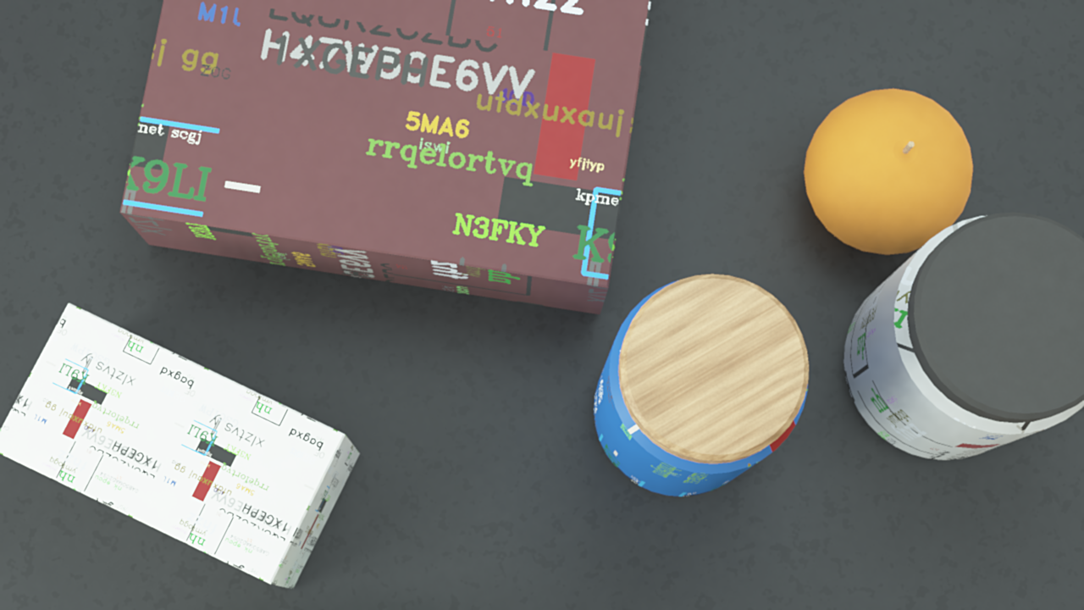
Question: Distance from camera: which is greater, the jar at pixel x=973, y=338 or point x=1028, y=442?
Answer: point x=1028, y=442

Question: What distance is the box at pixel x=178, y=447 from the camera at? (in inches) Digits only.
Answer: 26.6

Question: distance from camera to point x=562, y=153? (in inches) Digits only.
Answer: 28.2

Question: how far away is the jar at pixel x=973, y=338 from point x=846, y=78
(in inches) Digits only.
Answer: 7.5

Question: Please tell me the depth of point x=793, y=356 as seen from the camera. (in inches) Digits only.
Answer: 24.8

